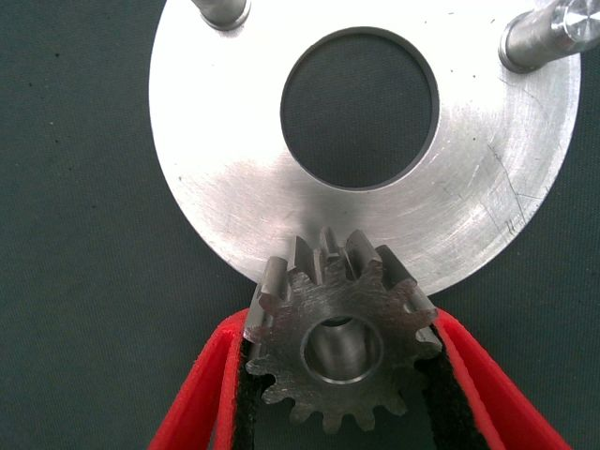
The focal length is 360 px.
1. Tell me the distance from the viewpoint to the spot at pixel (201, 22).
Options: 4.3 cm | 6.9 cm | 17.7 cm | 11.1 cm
11.1 cm
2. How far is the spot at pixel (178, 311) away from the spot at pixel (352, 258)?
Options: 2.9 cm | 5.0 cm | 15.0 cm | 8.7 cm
8.7 cm
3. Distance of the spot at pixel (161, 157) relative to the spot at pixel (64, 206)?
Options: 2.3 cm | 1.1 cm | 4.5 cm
4.5 cm
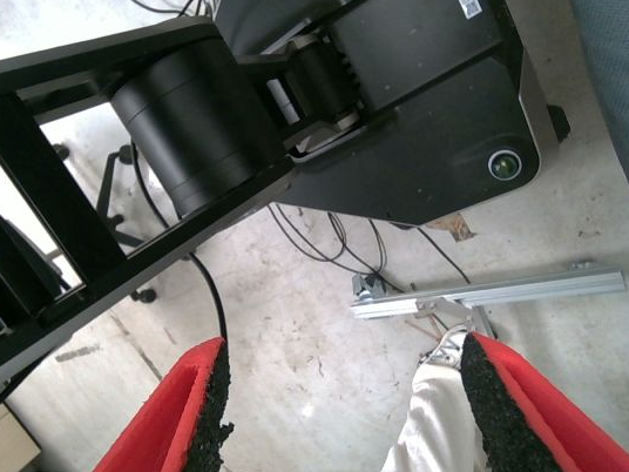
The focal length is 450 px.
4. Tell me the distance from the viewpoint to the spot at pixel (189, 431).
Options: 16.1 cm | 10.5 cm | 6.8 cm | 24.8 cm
6.8 cm
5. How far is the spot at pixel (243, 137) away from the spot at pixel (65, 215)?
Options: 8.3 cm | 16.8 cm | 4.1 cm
16.8 cm
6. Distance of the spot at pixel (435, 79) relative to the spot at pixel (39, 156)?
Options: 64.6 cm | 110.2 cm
64.6 cm
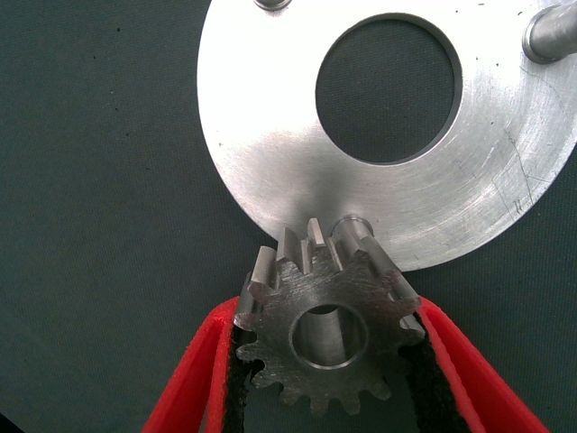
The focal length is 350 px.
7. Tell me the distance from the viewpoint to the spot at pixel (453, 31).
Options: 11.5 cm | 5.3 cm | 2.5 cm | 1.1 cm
11.5 cm
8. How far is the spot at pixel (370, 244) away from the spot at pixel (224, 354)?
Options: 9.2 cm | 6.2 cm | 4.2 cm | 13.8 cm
4.2 cm
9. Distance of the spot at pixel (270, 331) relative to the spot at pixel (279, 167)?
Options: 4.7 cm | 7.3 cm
7.3 cm
